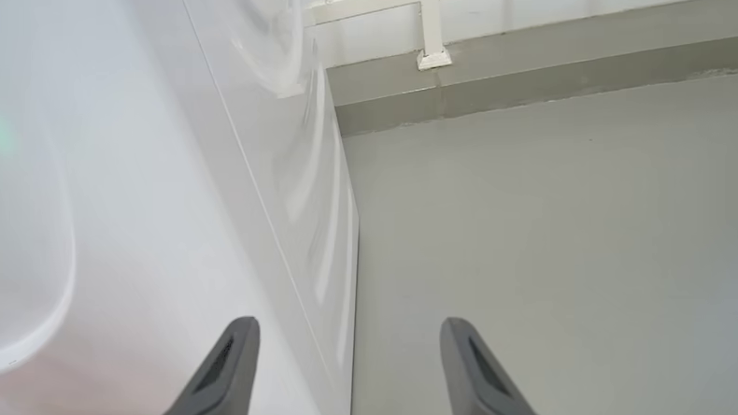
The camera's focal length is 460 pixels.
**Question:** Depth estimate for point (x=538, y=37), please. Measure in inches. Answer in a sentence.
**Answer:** Point (x=538, y=37) sits 47.1 inches from the camera.

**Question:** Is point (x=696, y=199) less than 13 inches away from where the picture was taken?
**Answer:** No.

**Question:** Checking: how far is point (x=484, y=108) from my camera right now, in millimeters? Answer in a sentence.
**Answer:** Relative to the camera, point (x=484, y=108) sits at a depth of 1087 millimeters.

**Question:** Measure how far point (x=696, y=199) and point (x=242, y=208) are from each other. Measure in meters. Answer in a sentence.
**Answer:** The distance from point (x=696, y=199) to point (x=242, y=208) is 0.717 meters.

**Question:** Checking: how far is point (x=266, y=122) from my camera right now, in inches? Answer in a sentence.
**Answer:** The distance from the camera to point (x=266, y=122) is 13.8 inches.

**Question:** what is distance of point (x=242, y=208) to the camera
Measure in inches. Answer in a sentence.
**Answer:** The camera sees point (x=242, y=208) at a depth of 10.9 inches.

